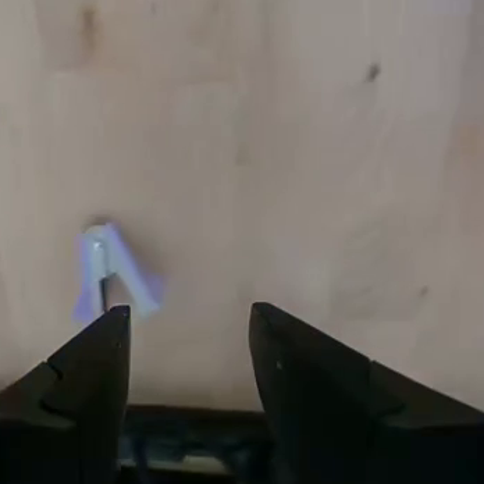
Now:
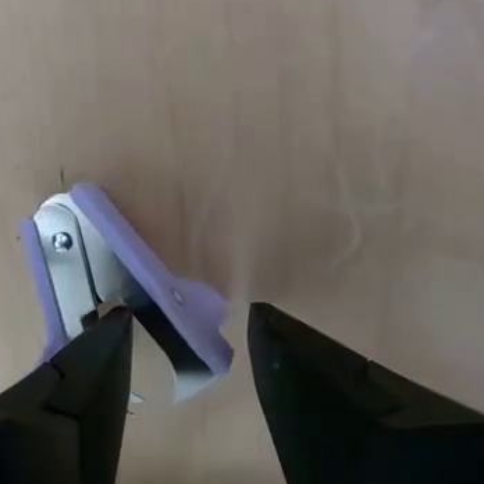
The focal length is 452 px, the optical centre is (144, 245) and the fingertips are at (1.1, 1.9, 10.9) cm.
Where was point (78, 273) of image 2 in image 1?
[103, 259]
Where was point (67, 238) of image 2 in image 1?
[99, 244]
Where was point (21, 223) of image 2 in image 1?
[75, 234]
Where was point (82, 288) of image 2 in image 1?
[102, 267]
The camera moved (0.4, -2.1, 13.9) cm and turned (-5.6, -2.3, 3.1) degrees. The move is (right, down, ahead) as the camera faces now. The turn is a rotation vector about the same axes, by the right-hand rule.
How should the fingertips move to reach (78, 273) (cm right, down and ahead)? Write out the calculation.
Match in image 1: (103, 259)
Lens distortion: small
Without the rotation = (103, 259) rotated by (5.6, 2.3, -3.1) degrees = (121, 217)
Shift in y = 217 - 273 = -56 px
Pixels from centre = 217 - 245 = -28 px
Depth = (focal length * move down - pixels from centre * move ahead) / shift = (452 * (-2.1) - (-28) * 13.9) / (-56) = (-949.2 - (-389.2)) / (-56) = -560 / (-56) = 10.0 cm
Right of the camera = (x - centre x) * depth / focal length = (78 - 144) * 10.0 / 452 = -1.5 cm
Down from the camera = (y - centre y) * depth / focal length = (273 - 245) * 10.0 / 452 = 0.6 cm
Offset = (right, down, depth) - fingertips = (-1.5, 0.6, 10.0) - (1.1, 1.9, 10.9) = (-2.6, -1.3, -0.9) cm
Between the fingers? maybe
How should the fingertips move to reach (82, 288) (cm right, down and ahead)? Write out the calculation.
Match in image 1: (102, 267)
Lens distortion: small
Without the rotation = (102, 267) rotated by (5.6, 2.3, -3.1) degrees = (120, 225)
Shift in y = 225 - 288 = -63 px
Pixels from centre = 225 - 245 = -20 px
Depth = (focal length * move down - pixels from centre * move ahead) / shift = (452 * (-2.1) - (-20) * 13.9) / (-63) = (-949.2 - (-278)) / (-63) = -671.2 / (-63) = 10.7 cm
Right of the camera = (x - centre x) * depth / focal length = (82 - 144) * 10.7 / 452 = -1.5 cm
Down from the camera = (y - centre y) * depth / focal length = (288 - 245) * 10.7 / 452 = 1.0 cm
Offset = (right, down, depth) - fingertips = (-1.5, 1.0, 10.7) - (1.1, 1.9, 10.9) = (-2.6, -0.9, -0.2) cm
Between the fingers? maybe
